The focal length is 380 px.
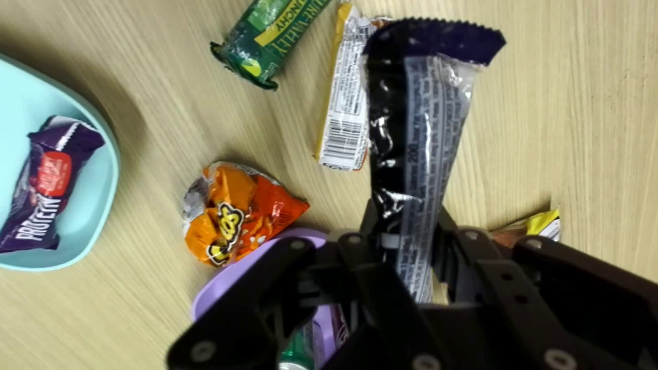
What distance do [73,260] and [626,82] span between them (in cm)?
48.6

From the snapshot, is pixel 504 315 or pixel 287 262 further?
pixel 287 262

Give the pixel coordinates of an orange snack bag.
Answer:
[241, 215]

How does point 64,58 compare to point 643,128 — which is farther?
point 643,128

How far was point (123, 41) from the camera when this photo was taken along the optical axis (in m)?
0.270

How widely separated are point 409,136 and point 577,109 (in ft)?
0.913

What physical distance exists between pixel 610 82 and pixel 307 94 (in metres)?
0.247

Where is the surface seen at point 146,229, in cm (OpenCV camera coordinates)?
(-17.5, 4.2, 35.7)

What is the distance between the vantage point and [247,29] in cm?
25.0

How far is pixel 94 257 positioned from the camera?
36.8 centimetres

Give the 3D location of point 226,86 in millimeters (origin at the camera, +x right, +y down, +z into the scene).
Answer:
(-81, -76, 292)

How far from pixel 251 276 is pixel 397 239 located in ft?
0.168

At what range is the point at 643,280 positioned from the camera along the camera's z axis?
0.102 m

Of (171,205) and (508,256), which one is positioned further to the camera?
(171,205)

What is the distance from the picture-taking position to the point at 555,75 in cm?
30.3

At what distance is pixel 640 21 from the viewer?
285mm

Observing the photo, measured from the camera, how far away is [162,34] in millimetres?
270

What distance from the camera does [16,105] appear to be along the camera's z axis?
28.7 cm
